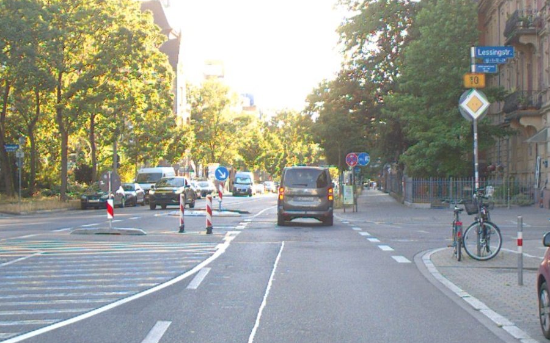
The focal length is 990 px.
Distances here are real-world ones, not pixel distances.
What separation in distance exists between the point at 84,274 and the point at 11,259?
3211 mm

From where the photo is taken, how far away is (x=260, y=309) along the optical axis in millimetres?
11429

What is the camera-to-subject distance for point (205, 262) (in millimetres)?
17302

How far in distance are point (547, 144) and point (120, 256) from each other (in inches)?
1178

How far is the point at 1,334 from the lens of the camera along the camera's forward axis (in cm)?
938

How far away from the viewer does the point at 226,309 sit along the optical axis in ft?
37.2

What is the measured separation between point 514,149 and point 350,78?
14.8 metres

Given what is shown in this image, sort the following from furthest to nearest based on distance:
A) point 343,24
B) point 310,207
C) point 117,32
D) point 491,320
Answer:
1. point 343,24
2. point 117,32
3. point 310,207
4. point 491,320

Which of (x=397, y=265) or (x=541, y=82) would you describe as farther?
(x=541, y=82)

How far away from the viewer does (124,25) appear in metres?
50.6

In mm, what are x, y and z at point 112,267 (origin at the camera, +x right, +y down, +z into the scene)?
(-2685, 1500, 16382)

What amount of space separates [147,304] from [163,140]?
203ft

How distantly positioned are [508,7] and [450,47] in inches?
268

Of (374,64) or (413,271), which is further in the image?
(374,64)

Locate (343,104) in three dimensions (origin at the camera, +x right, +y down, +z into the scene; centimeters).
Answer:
(480, -445, 6833)

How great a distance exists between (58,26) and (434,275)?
39157 mm

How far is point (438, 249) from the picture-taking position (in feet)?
68.2

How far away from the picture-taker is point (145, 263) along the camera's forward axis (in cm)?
1719

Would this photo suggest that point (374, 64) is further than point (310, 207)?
Yes

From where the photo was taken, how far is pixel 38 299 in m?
11.8

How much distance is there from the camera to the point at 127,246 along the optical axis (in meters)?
20.9

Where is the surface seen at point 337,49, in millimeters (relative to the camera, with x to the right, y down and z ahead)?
(4234, -7867, 66543)

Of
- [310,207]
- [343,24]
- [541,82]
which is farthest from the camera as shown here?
[343,24]
